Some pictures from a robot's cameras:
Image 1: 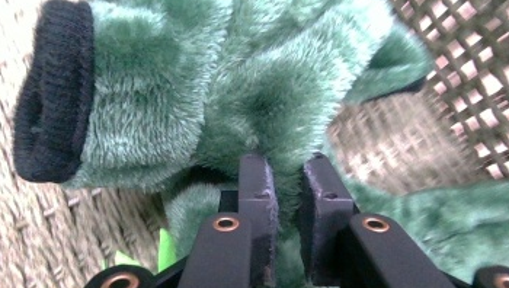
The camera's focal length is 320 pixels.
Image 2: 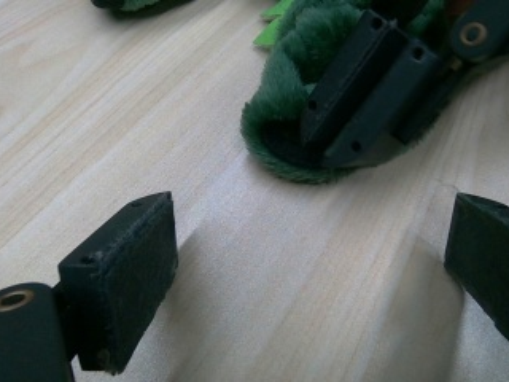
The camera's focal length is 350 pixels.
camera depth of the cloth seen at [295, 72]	9.4cm
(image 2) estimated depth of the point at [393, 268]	10.0cm
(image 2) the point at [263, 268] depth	10.3cm
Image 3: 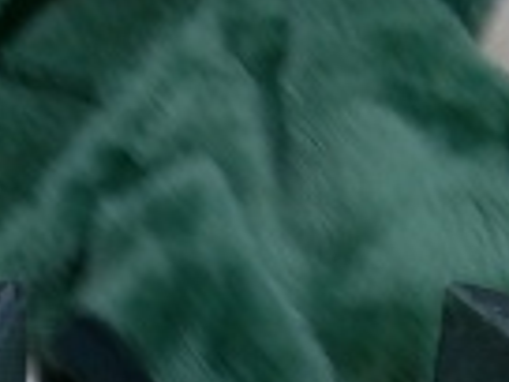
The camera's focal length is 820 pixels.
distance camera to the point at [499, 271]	15.0cm
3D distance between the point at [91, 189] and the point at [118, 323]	3.7cm
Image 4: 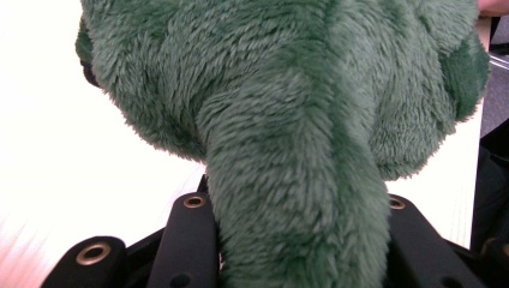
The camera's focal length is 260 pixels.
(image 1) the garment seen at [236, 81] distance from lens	10.3cm
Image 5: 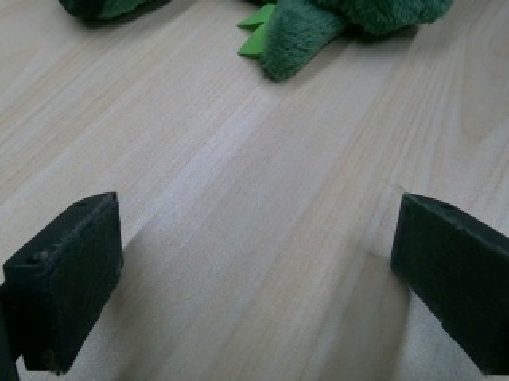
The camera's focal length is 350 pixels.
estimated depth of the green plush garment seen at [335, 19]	14.0cm
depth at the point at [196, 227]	10.7cm
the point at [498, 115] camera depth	13.7cm
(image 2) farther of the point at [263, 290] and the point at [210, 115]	the point at [210, 115]
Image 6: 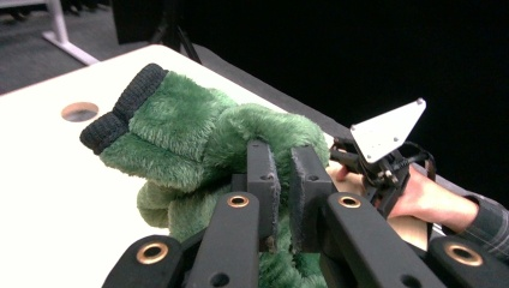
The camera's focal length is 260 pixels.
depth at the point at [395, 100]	111.8cm
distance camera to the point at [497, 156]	102.0cm
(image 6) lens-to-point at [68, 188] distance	28.7cm
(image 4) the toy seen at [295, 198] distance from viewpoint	6.0cm
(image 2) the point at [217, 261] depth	10.5cm
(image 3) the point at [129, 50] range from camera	21.1cm
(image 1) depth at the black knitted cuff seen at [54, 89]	8.5cm
